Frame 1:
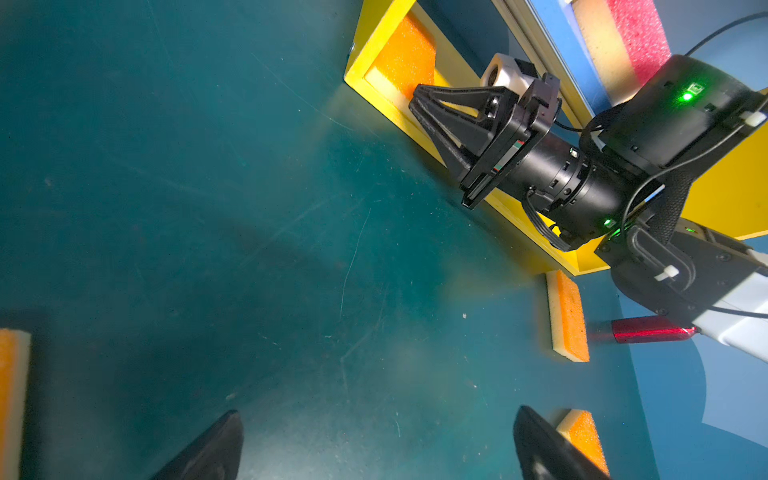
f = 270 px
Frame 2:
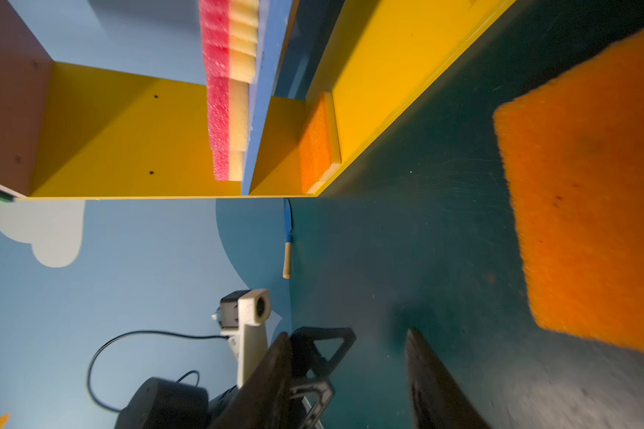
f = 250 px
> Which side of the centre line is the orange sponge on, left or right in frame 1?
right
